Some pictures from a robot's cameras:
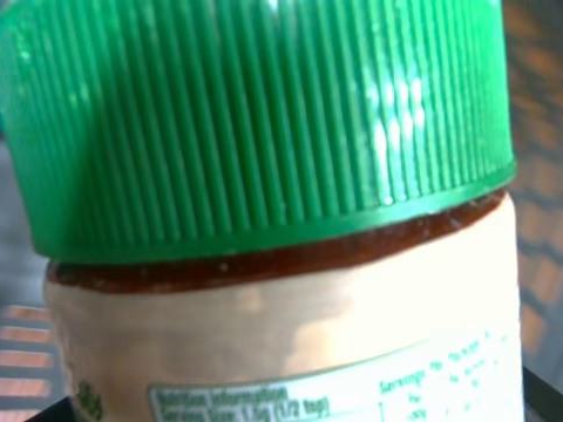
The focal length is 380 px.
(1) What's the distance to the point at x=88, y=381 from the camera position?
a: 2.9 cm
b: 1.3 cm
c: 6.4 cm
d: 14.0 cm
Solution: c
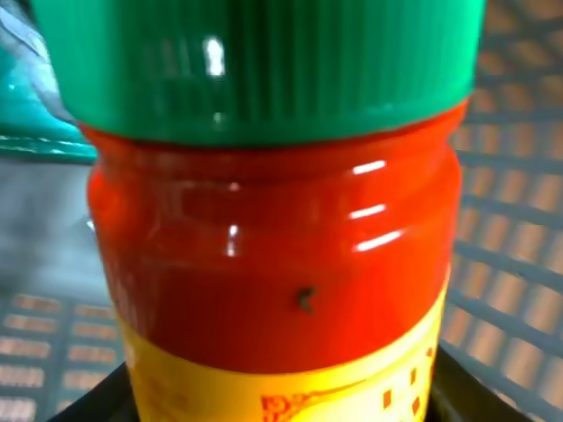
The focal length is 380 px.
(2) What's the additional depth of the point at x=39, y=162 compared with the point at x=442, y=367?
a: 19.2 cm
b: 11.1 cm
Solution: a
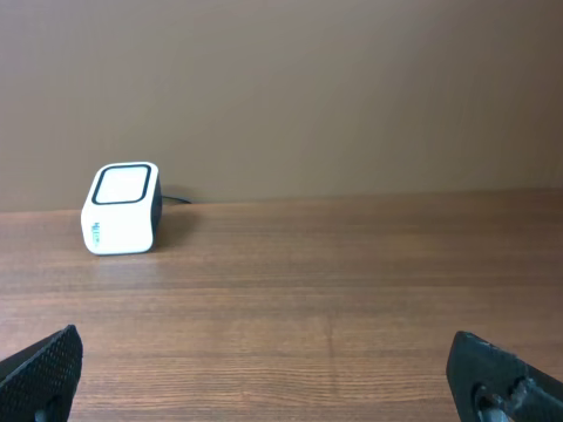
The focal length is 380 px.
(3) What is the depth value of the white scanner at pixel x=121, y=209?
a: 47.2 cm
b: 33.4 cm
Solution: a
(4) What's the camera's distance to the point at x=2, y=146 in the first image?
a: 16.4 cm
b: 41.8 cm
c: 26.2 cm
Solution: c
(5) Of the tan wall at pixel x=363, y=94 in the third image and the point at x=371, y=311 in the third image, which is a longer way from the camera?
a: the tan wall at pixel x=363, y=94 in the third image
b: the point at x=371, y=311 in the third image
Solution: a
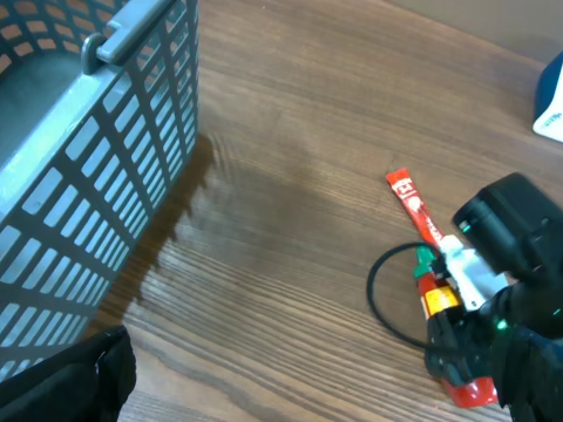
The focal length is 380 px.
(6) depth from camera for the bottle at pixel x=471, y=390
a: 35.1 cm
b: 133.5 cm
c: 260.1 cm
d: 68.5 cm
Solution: a
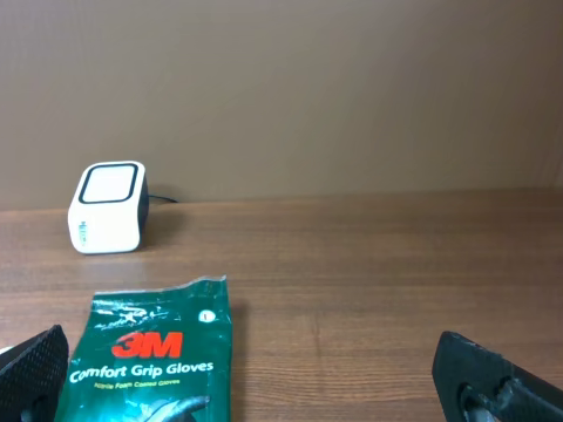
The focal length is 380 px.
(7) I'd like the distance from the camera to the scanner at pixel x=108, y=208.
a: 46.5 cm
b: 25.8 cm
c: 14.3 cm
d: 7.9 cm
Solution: a
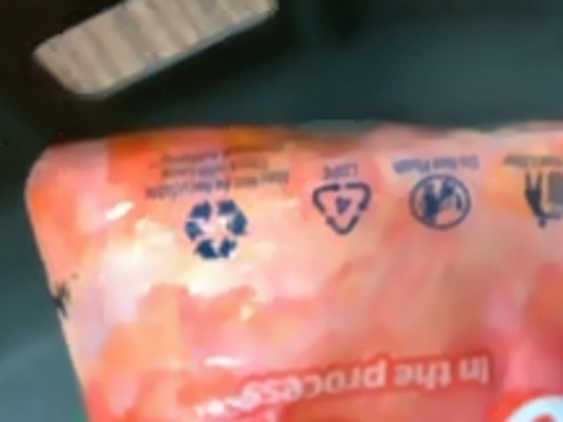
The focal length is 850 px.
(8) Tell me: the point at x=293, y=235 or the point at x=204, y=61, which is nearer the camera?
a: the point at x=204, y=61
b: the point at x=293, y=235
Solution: b
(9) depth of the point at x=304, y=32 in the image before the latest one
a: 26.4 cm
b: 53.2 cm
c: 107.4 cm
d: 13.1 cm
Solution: b
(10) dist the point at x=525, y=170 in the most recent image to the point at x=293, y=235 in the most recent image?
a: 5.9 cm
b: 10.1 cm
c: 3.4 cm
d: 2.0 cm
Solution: d
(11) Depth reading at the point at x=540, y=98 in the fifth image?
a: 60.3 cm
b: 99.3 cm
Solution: a
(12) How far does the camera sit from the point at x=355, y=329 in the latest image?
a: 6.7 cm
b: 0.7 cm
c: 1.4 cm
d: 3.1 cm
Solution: a
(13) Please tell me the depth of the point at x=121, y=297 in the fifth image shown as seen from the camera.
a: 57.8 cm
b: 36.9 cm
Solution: b
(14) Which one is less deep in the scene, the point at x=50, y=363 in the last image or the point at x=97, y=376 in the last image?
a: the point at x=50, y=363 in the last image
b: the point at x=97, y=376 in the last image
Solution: b
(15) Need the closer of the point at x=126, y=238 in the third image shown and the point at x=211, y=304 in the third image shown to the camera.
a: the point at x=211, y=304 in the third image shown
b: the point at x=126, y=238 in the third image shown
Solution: a
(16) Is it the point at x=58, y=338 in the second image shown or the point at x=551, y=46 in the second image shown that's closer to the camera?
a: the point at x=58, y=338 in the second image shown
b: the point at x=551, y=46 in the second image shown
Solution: b
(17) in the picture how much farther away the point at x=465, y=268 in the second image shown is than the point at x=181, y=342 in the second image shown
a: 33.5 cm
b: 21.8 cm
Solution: b
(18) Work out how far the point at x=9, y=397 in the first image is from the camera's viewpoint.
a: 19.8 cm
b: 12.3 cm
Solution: a
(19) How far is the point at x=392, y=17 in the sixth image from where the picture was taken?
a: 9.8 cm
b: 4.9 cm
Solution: a
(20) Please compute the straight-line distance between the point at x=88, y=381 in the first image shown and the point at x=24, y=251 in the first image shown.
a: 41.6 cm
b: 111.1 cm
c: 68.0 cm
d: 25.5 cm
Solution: d
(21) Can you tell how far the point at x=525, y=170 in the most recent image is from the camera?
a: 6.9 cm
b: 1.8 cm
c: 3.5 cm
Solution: a
